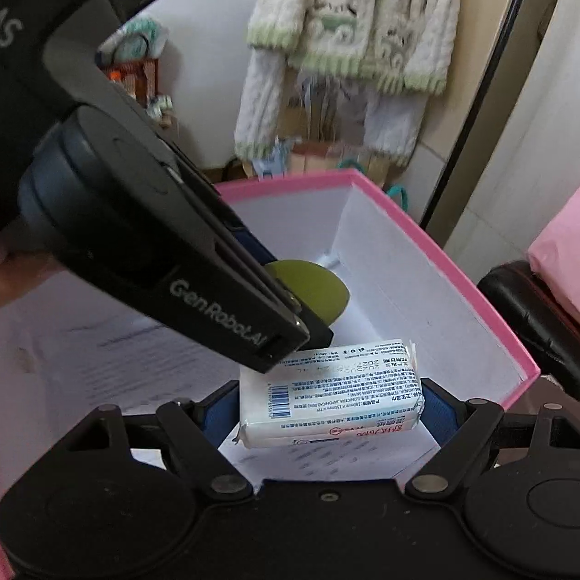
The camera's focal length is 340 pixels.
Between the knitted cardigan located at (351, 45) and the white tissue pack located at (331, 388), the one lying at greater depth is the knitted cardigan.
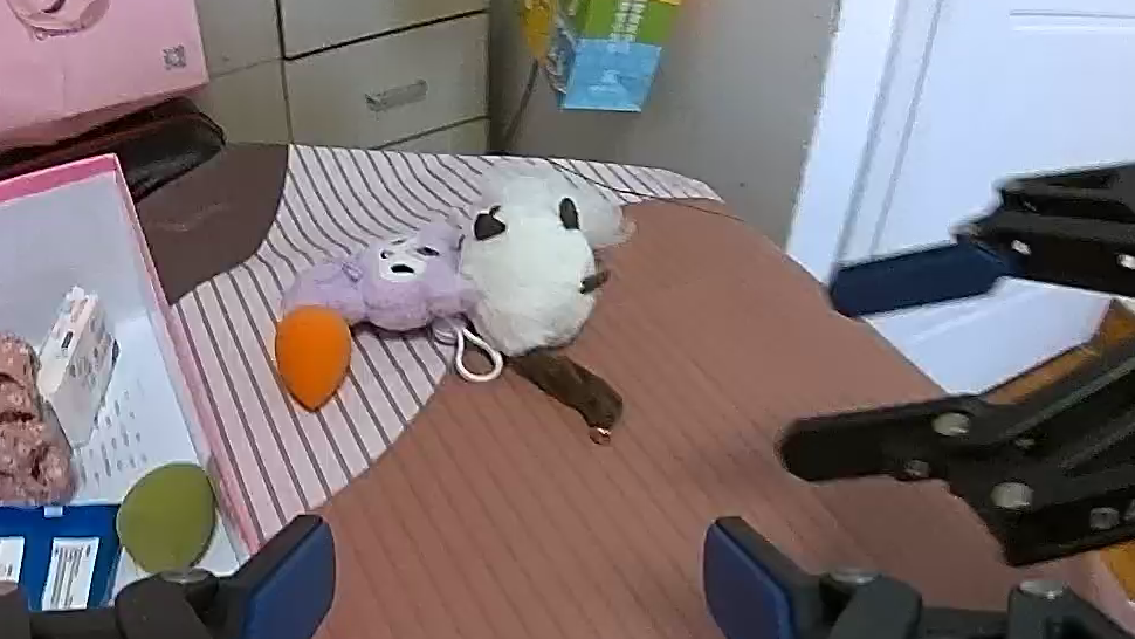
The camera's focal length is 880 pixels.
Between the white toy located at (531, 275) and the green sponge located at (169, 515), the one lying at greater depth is the white toy.
